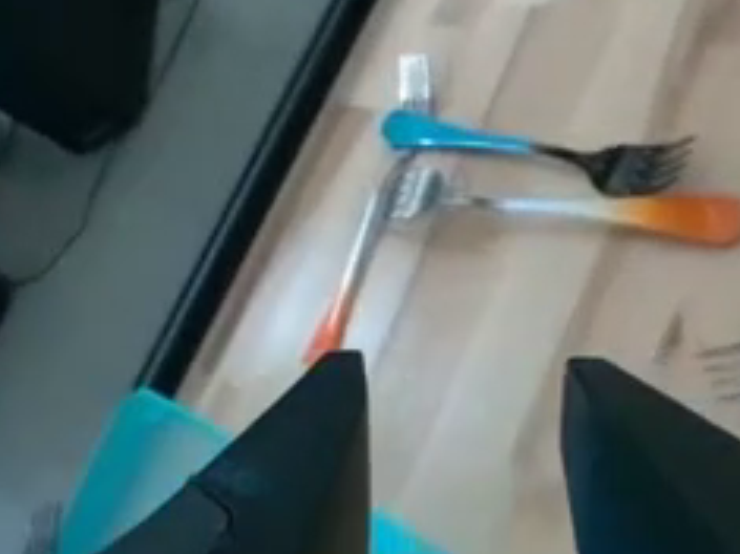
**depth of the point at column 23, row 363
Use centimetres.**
245.3

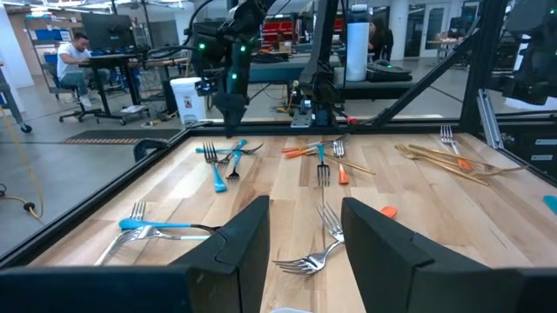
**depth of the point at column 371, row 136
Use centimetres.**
70.5

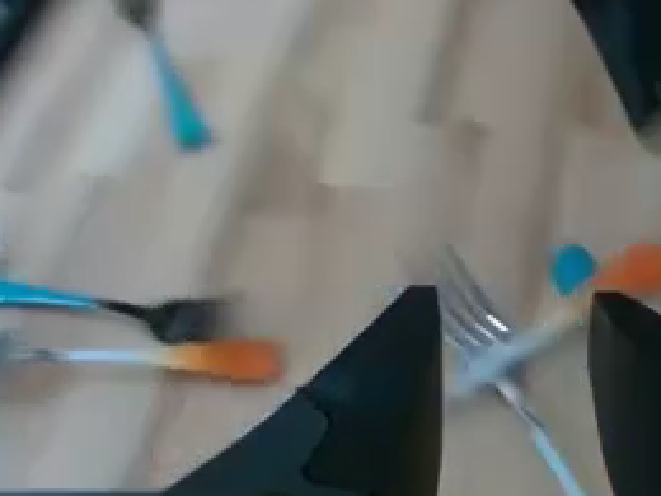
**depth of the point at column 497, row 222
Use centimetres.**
40.0

